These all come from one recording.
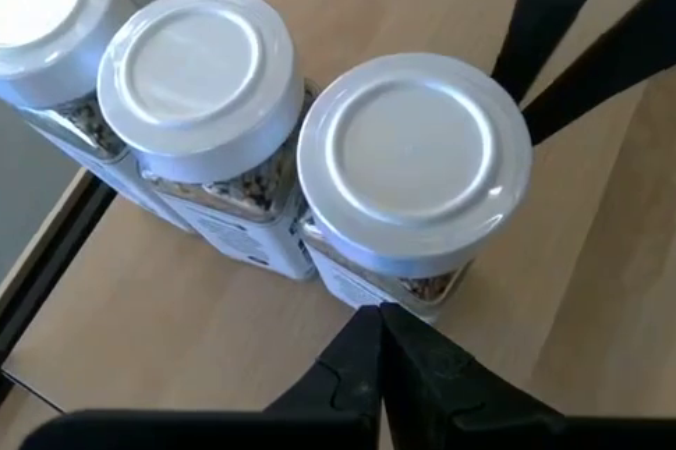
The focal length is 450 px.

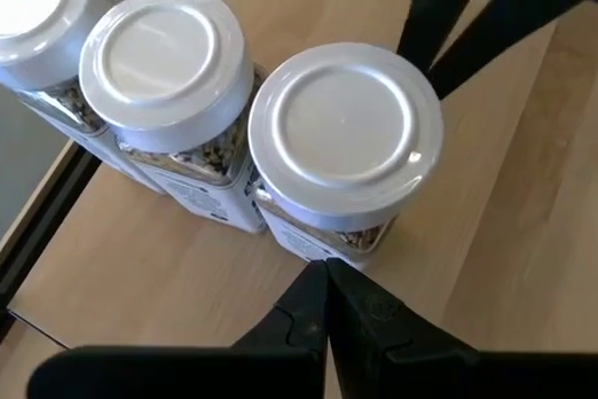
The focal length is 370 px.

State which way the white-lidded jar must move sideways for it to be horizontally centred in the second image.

Right

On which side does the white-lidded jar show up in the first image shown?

Left

